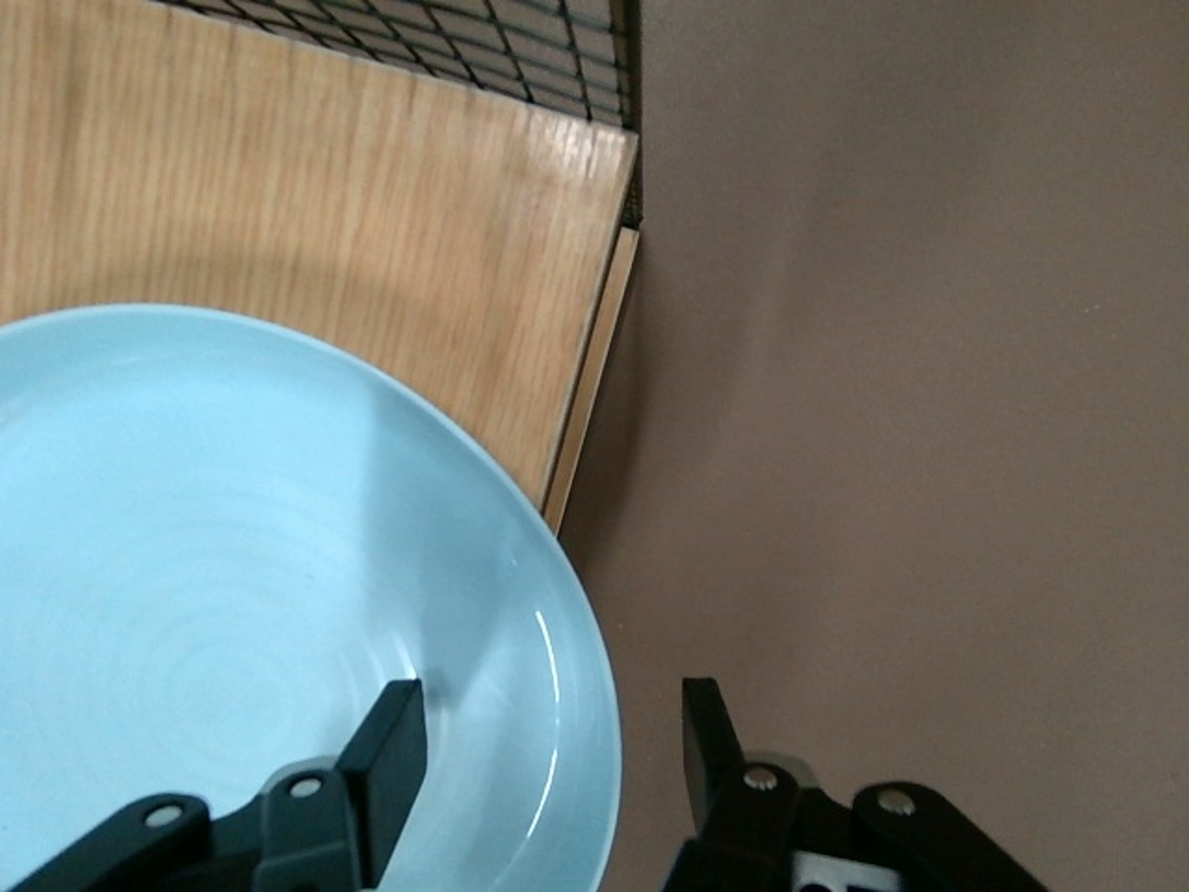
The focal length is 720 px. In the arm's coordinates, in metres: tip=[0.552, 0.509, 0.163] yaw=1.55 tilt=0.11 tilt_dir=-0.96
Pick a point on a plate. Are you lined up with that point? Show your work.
Plate: at (253, 534)
Where the gripper would land: (551, 710)
Offset right in the image ~ -0.066 m
Offset up in the image ~ 0.041 m
Image right, in the arm's axes = (cos(yaw), sin(yaw)) = (cos(1.55), sin(1.55)) = (0.021, 1.000)
Image up, in the arm's axes = (-sin(yaw), cos(yaw)) = (-1.000, 0.021)
Move = offset right * image right + offset up * image up = -0.066 * (0.021, 1.000) + 0.041 * (-1.000, 0.021) = (-0.042, -0.065) m
New position = tip + move = (0.552, 0.509) + (-0.042, -0.065) = (0.510, 0.444) m
Distance to move = sqrt((-0.042)**2 + (-0.065)**2) = 0.077 m
Lined up (within 0.02 m)? 0.077 >= 0.02, so no
